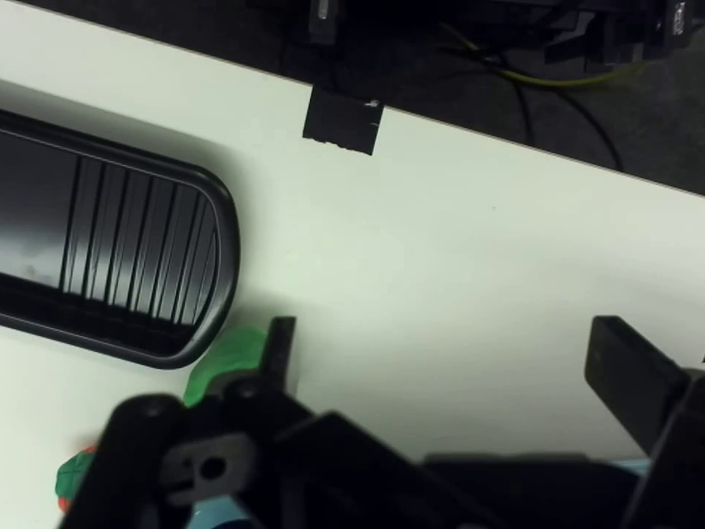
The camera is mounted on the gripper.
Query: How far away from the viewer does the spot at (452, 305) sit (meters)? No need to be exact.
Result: approx. 0.40 m
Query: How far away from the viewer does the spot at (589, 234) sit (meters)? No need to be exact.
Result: approx. 0.39 m
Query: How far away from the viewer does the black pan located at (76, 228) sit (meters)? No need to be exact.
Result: approx. 0.40 m
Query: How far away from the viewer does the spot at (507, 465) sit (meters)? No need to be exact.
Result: approx. 0.10 m
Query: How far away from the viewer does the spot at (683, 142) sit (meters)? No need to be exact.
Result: approx. 1.13 m
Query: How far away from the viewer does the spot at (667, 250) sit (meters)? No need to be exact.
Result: approx. 0.39 m
